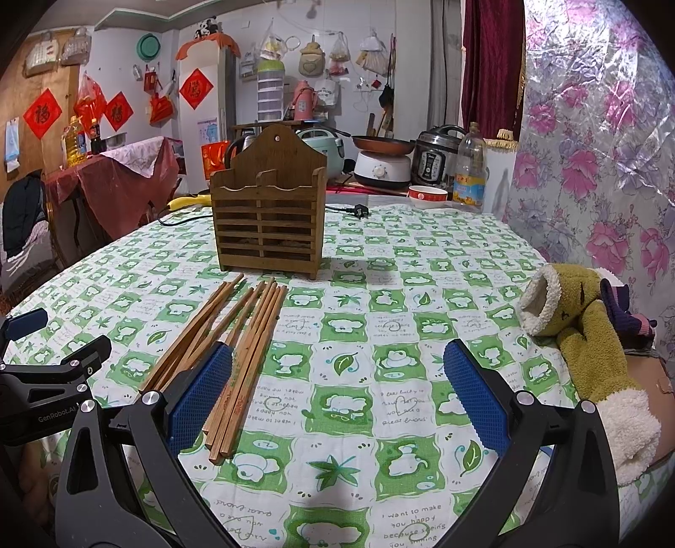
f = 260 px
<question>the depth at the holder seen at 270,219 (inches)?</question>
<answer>12.1 in.</answer>
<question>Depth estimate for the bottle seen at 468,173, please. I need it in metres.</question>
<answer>0.688 m.</answer>
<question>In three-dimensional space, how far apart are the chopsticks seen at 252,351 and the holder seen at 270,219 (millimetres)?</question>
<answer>168 mm.</answer>
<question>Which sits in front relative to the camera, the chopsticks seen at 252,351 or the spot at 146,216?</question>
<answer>The chopsticks seen at 252,351.</answer>
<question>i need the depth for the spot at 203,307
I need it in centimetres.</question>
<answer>25.3 cm.</answer>
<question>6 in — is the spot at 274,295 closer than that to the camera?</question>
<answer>No.</answer>
